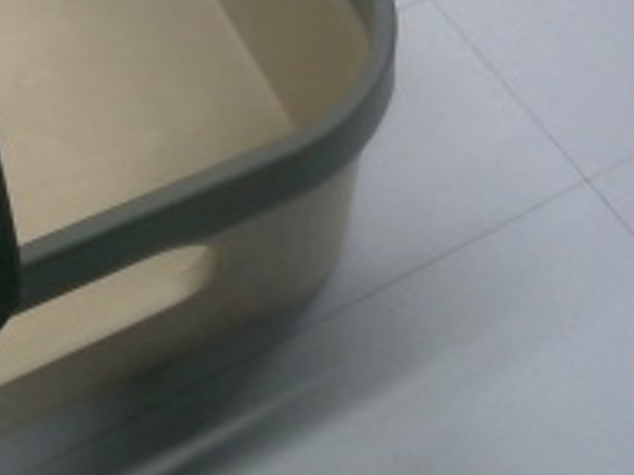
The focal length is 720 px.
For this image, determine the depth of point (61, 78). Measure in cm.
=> Approximately 25.0 cm.
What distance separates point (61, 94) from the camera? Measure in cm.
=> Approximately 24.6 cm.
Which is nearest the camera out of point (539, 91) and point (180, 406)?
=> Point (180, 406).
